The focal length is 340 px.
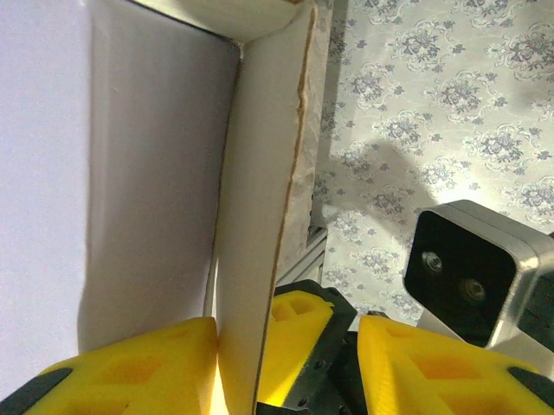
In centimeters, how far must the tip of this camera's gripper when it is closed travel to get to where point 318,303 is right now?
6.5

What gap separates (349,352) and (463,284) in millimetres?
71

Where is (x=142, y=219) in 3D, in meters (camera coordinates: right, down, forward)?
(-0.032, 0.003, 0.078)

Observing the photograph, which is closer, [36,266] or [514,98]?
[36,266]

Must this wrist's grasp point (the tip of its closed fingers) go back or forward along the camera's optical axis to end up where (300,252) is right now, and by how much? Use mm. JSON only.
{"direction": "forward", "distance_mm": 448}

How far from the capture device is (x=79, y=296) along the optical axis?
0.074m

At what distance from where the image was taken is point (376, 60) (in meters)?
0.488

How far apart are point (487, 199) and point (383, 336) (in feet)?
1.579

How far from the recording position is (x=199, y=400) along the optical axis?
0.077m

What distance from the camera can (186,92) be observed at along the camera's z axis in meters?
0.076

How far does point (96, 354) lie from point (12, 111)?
0.050 metres

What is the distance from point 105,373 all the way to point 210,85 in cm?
6.4

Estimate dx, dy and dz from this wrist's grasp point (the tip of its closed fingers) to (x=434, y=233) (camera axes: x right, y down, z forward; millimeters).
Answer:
(56, -25, 32)

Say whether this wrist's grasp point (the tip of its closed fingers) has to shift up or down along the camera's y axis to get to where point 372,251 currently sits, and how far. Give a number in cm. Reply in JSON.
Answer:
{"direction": "down", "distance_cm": 4.0}

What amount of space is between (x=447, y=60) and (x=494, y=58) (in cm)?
5.4

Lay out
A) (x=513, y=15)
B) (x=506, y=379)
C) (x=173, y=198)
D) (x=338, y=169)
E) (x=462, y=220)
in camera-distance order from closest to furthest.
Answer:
(x=506, y=379) < (x=173, y=198) < (x=462, y=220) < (x=513, y=15) < (x=338, y=169)

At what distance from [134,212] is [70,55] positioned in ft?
0.108

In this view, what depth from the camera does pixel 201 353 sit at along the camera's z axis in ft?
0.256

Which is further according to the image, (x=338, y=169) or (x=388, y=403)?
(x=338, y=169)

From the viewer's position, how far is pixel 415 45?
1.498ft

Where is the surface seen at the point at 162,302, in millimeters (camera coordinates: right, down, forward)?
(-31, 24, 87)

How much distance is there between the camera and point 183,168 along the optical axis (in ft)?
0.267

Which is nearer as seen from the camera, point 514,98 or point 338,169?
point 514,98

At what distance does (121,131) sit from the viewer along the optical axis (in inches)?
2.75

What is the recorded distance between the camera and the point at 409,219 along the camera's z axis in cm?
54.1

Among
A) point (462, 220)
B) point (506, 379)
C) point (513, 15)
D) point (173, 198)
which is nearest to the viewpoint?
point (506, 379)

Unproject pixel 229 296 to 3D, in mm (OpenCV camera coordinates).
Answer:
(-13, 23, 87)
